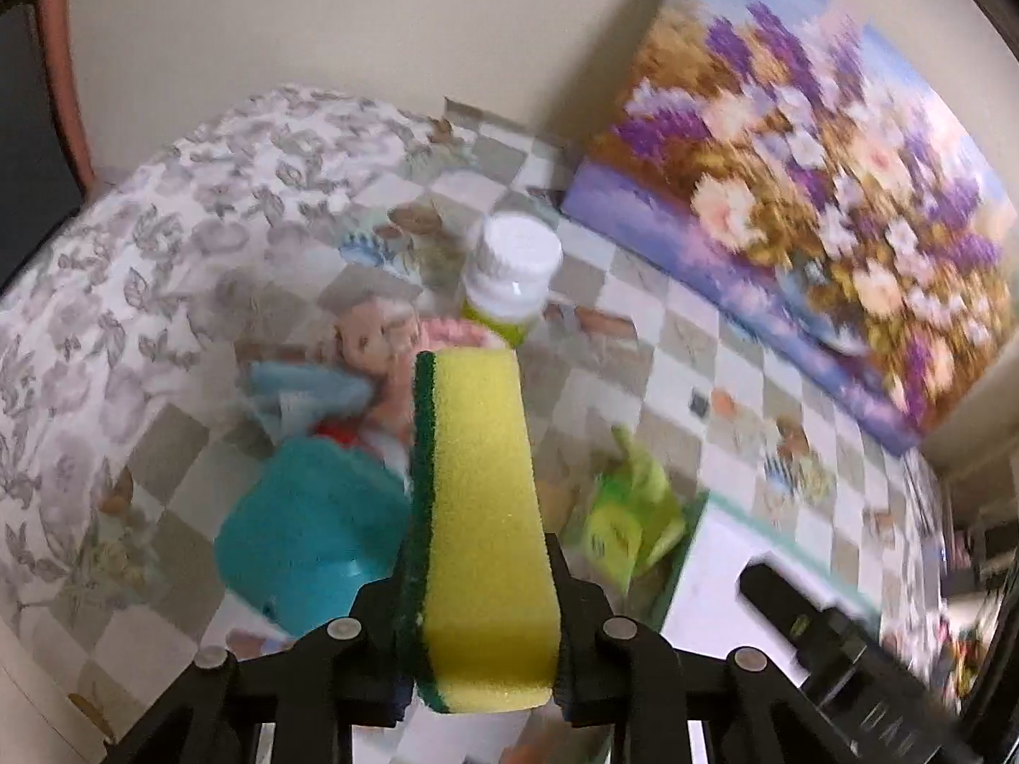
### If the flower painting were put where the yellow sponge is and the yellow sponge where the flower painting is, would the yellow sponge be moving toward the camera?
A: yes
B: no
B: no

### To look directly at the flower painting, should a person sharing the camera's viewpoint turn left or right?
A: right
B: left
A: right

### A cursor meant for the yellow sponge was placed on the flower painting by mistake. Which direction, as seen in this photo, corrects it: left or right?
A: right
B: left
B: left

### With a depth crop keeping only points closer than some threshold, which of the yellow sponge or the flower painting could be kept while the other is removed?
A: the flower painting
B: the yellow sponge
B: the yellow sponge

